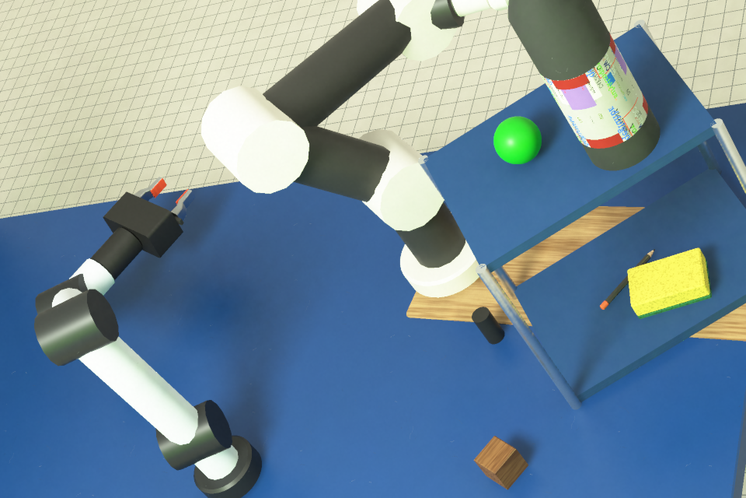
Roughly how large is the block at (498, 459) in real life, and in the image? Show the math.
Physical size: about 5.5 cm
Opposite edges: (484, 448), (518, 476)
Size in the image = sqrt((518 - 484)^2 + (476 - 448)^2) = 44 px
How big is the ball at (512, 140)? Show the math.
Physical size: about 5.5 cm
Opposite edges: (493, 140), (541, 140)
Size in the image = 541 - 493 = 48 px
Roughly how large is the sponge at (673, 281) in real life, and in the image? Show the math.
Physical size: about 10.1 cm
Opposite edges: (630, 294), (708, 271)
Size in the image = sqrt((708 - 630)^2 + (294 - 271)^2) = 81 px
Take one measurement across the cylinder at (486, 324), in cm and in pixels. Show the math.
Physical size: about 5.5 cm
Opposite edges: (476, 309), (499, 341)
Size in the image = sqrt((499 - 476)^2 + (341 - 309)^2) = 39 px
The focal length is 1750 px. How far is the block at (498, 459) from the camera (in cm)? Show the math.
Distance from the camera = focal length * physical size / size in the image = 1750 * 5.5 / 44 = 218.8 cm
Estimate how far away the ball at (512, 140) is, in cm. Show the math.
Distance from the camera = focal length * physical size / size in the image = 1750 * 5.5 / 48 = 200.5 cm
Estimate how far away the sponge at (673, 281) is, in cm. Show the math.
Distance from the camera = focal length * physical size / size in the image = 1750 * 10.1 / 81 = 218.2 cm
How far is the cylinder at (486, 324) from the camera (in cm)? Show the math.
Distance from the camera = focal length * physical size / size in the image = 1750 * 5.5 / 39 = 246.8 cm
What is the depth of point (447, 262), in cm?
241.1
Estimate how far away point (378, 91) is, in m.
3.940
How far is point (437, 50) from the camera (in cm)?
240.6
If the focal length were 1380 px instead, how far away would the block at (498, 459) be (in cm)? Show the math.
Distance from the camera = focal length * physical size / size in the image = 1380 * 5.5 / 44 = 172.5 cm
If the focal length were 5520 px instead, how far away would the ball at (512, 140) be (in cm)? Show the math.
Distance from the camera = focal length * physical size / size in the image = 5520 * 5.5 / 48 = 632.5 cm
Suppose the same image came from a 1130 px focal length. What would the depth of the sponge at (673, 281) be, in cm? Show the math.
Distance from the camera = focal length * physical size / size in the image = 1130 * 10.1 / 81 = 140.9 cm
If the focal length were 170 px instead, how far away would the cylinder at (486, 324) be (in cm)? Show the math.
Distance from the camera = focal length * physical size / size in the image = 170 * 5.5 / 39 = 24.0 cm
